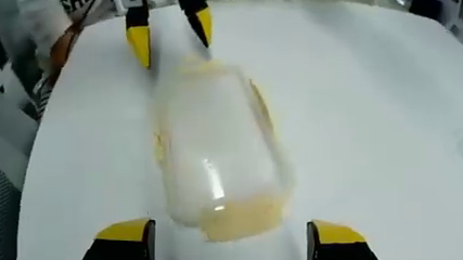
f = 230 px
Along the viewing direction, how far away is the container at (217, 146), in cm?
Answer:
21.7 cm.
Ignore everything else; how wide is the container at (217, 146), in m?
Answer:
0.118 m.
